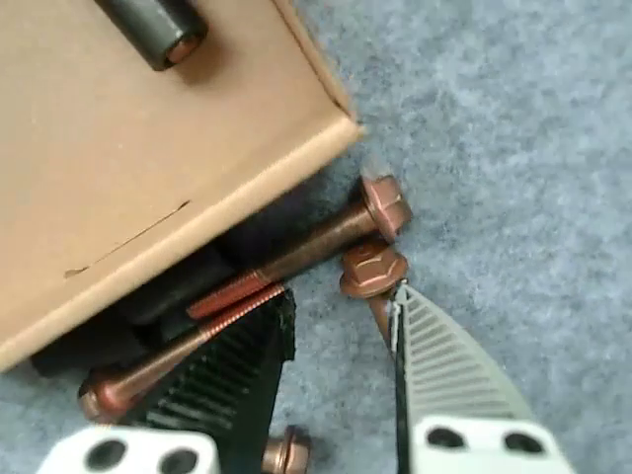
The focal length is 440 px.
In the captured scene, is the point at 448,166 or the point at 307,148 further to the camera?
the point at 448,166

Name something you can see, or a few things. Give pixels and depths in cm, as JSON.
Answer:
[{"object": "black sleeve", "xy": [153, 24], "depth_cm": 10.2}, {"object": "cardboard box", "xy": [149, 168], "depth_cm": 12.8}]

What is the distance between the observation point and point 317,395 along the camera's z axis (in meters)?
0.153

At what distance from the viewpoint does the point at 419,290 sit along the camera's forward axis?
0.140m

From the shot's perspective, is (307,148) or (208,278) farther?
(208,278)

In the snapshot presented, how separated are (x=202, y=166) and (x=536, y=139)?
9.4cm

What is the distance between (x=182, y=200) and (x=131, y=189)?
1.5 cm

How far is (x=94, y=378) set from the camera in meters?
0.140

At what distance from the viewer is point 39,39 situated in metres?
0.119

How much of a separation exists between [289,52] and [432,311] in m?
0.077

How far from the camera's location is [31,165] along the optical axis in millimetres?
129

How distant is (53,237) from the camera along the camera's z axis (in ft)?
0.444

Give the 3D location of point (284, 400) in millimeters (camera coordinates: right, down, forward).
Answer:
(-11, 57, 154)

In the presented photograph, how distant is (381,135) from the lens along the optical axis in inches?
4.96

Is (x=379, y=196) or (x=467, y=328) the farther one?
(x=467, y=328)

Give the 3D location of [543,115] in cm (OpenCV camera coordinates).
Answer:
(6.2, -3.3, 12.2)

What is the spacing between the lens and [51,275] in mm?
139

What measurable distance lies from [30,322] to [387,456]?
0.125 metres
